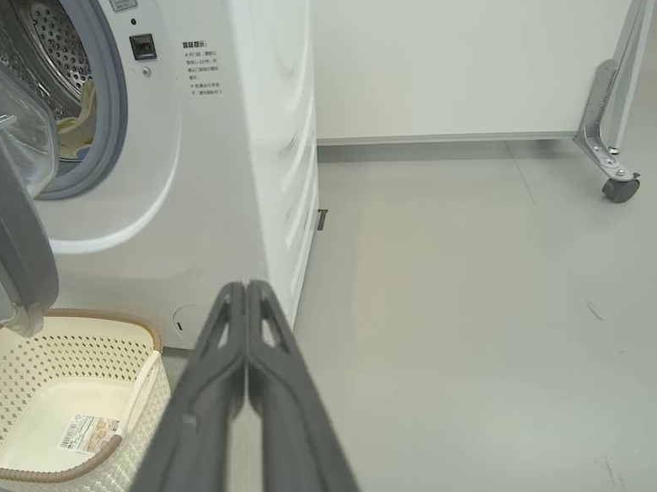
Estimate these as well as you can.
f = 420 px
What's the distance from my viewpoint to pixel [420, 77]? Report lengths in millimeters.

It's about 1005 mm away.

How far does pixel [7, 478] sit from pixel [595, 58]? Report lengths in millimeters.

Approximately 1262 mm.

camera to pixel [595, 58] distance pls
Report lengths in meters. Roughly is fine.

Its depth is about 0.99 m.

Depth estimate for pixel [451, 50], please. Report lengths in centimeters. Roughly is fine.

Close to 97 cm.

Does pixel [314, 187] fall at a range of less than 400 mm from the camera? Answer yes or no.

No.

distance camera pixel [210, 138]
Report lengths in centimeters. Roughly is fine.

I'd estimate 39 cm.

